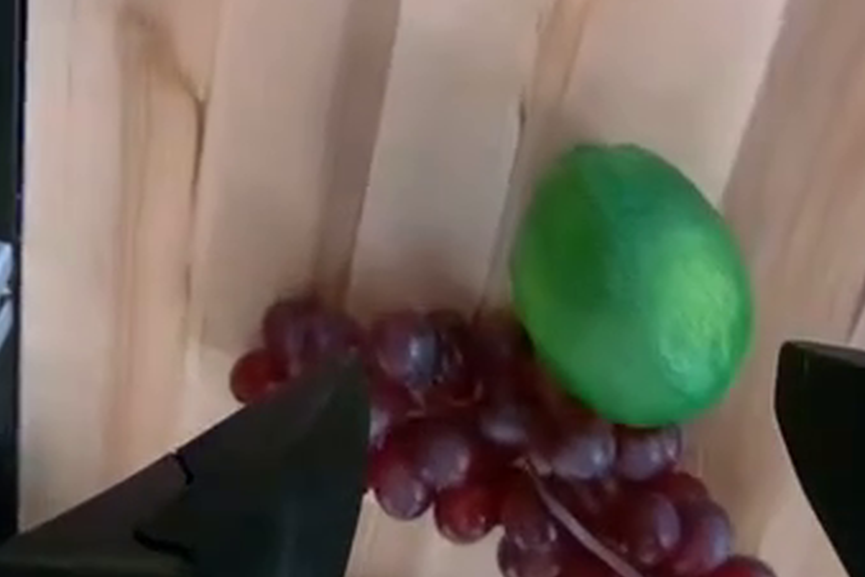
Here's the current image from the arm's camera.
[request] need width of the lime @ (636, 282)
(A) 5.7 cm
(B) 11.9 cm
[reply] A
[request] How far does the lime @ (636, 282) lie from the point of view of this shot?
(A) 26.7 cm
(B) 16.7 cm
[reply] B
